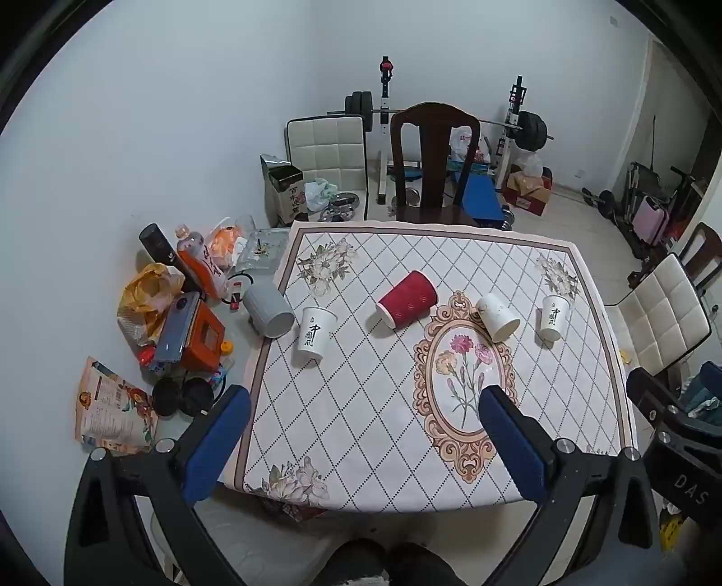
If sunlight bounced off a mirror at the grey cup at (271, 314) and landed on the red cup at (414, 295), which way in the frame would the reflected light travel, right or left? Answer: right
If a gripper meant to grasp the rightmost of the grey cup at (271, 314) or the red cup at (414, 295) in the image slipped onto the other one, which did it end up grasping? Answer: the grey cup
